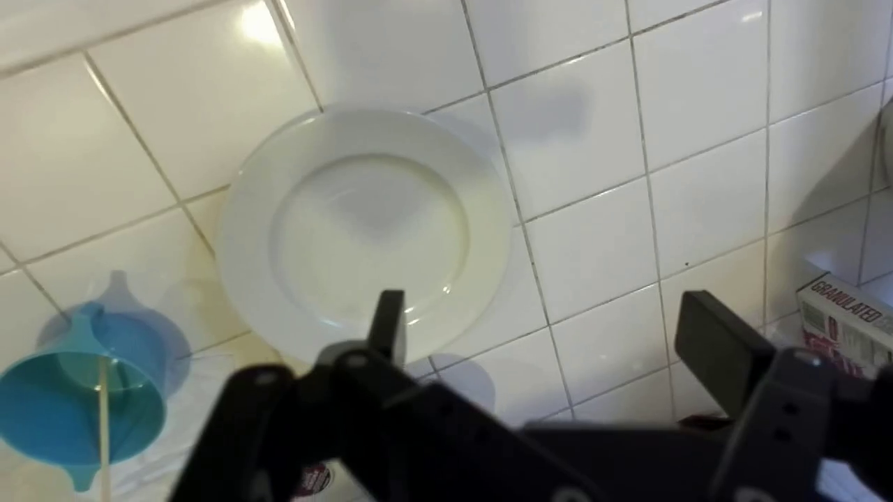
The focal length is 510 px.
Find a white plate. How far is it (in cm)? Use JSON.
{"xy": [364, 211], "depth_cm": 37.1}
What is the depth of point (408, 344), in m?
0.417
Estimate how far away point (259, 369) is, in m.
0.107
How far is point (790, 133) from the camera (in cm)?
43.2
